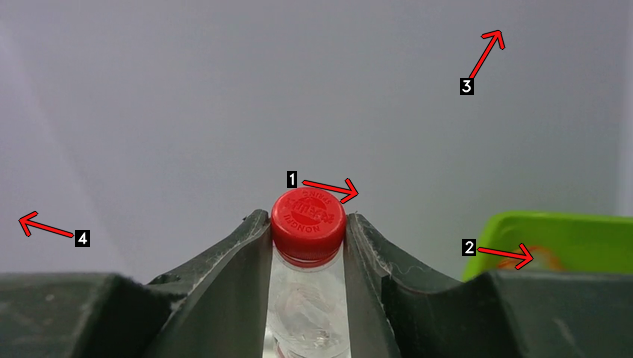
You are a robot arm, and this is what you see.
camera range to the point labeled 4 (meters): 0.737
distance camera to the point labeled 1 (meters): 0.688
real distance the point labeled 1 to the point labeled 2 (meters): 0.327
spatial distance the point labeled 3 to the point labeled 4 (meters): 1.057
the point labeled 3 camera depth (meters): 0.533
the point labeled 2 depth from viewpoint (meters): 0.508
